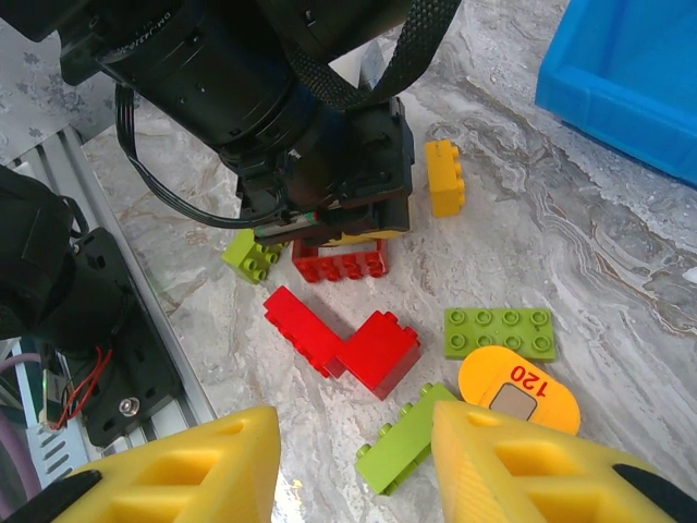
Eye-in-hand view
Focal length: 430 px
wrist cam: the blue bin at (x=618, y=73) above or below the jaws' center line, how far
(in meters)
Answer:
0.065 m up
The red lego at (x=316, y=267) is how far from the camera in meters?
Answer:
0.302 m
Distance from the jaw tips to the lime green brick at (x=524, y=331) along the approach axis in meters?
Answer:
0.144 m
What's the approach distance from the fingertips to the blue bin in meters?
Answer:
0.303 m
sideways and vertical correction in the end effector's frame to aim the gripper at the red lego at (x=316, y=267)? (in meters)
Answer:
0.024 m left and 0.060 m down
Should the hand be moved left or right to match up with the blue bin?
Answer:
right
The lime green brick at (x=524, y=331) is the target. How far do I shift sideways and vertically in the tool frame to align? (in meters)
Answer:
0.105 m right and 0.075 m down
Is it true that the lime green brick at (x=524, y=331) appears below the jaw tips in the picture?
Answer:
no
